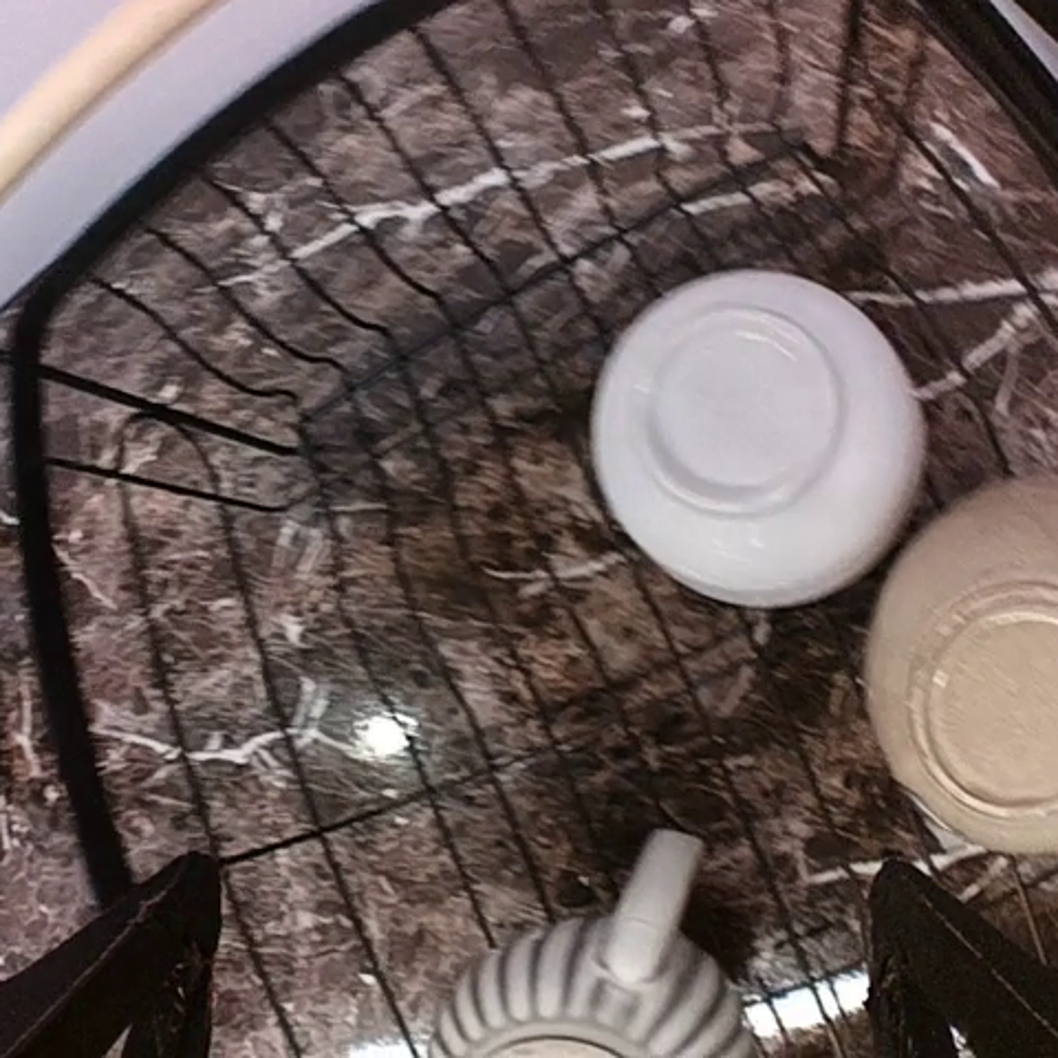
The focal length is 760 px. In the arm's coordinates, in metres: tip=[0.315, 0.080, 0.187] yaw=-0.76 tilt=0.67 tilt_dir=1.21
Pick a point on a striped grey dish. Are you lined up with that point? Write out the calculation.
Striped grey dish: pixel (596, 992)
Going straight down, the gripper lands at: (695, 750)
Gap right in the picture ~ -0.016 m
Gap up in the picture ~ -0.056 m
Picture right, in the arm's axes = (cos(yaw), sin(yaw)) = (cos(-0.76), sin(-0.76)) = (0.725, -0.689)
Picture up, in the arm's axes = (-sin(yaw), cos(yaw)) = (0.689, 0.725)
Move = gap right * picture right + gap up * picture up = -0.016 * (0.725, -0.689) + (-0.056) * (0.689, 0.725) = (-0.050, -0.030) m
Goal = tip + move = (0.315, 0.080) + (-0.050, -0.030) = (0.265, 0.050) m
Distance to move = sqrt((-0.050)**2 + (-0.030)**2) = 0.058 m
Lined up (within 0.02 m)? 0.058 >= 0.02, so no
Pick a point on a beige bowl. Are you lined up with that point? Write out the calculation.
Beige bowl: pixel (1037, 662)
Going straight down, the gripper lands at: (695, 750)
Gap right in the picture ~ 0.095 m
Gap up in the picture ~ 0.029 m
Picture right, in the arm's axes = (cos(yaw), sin(yaw)) = (cos(-0.76), sin(-0.76)) = (0.725, -0.689)
Picture up, in the arm's axes = (-sin(yaw), cos(yaw)) = (0.689, 0.725)
Move = gap right * picture right + gap up * picture up = 0.095 * (0.725, -0.689) + 0.029 * (0.689, 0.725) = (0.089, -0.044) m
Goal = tip + move = (0.315, 0.080) + (0.089, -0.044) = (0.404, 0.036) m
Distance to move = sqrt(0.089**2 + (-0.044)**2) = 0.099 m
Lined up (within 0.02 m)? 0.099 >= 0.02, so no
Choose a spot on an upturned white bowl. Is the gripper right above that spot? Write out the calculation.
Upturned white bowl: pixel (757, 435)
Going straight down, the gripper lands at: (695, 750)
Gap right in the picture ~ 0.028 m
Gap up in the picture ~ 0.094 m
Picture right, in the arm's axes = (cos(yaw), sin(yaw)) = (cos(-0.76), sin(-0.76)) = (0.725, -0.689)
Picture up, in the arm's axes = (-sin(yaw), cos(yaw)) = (0.689, 0.725)
Move = gap right * picture right + gap up * picture up = 0.028 * (0.725, -0.689) + 0.094 * (0.689, 0.725) = (0.085, 0.049) m
Goal = tip + move = (0.315, 0.080) + (0.085, 0.049) = (0.400, 0.129) m
Distance to move = sqrt(0.085**2 + 0.049**2) = 0.098 m
Lined up (within 0.02 m)? 0.098 >= 0.02, so no
